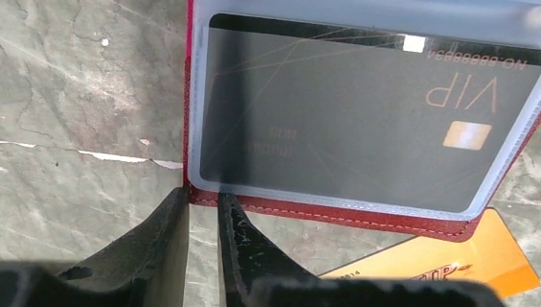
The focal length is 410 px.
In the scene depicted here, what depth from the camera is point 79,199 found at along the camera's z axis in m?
0.155

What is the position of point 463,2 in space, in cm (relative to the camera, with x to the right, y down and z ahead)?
(4.6, -3.6, 10.3)

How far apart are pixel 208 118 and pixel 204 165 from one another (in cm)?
1.7

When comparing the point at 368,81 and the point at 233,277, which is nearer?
the point at 233,277

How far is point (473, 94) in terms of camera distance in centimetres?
11.6

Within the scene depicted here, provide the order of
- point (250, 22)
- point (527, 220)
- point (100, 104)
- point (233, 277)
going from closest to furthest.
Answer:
1. point (233, 277)
2. point (250, 22)
3. point (100, 104)
4. point (527, 220)

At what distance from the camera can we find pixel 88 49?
11.8 cm

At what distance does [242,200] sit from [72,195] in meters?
0.070

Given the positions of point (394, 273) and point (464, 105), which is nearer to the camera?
point (464, 105)

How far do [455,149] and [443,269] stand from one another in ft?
0.234

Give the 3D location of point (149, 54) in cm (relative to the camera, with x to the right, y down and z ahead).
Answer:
(-3.6, -3.0, 12.0)

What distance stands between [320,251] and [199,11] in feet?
0.357

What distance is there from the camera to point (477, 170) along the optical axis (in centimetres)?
13.0

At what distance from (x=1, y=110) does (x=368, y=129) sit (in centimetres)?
12.0

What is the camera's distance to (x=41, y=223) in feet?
0.536

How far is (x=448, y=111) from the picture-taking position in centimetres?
11.8

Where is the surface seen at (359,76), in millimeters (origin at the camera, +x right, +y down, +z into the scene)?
(23, -20, 112)

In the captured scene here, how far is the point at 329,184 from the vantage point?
133 millimetres

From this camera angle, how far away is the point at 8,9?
111 mm

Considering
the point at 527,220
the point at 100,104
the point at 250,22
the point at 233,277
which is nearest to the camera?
the point at 233,277

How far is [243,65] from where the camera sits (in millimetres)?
110

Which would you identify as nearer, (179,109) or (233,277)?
(233,277)

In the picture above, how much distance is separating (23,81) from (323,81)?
3.71 inches
